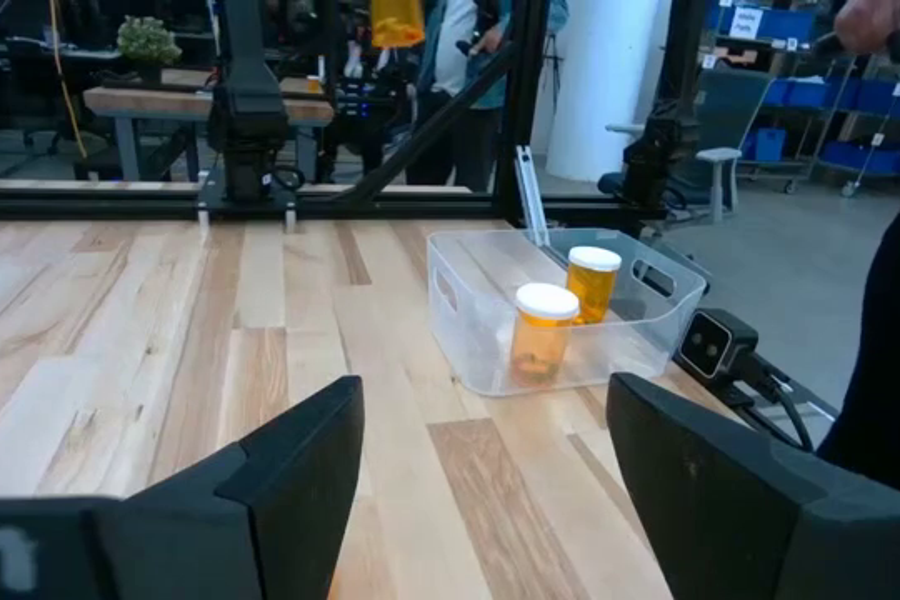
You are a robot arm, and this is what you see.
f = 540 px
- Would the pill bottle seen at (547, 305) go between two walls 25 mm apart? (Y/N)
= N.
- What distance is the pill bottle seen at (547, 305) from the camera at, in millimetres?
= 385
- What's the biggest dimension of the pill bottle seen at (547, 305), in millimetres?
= 75
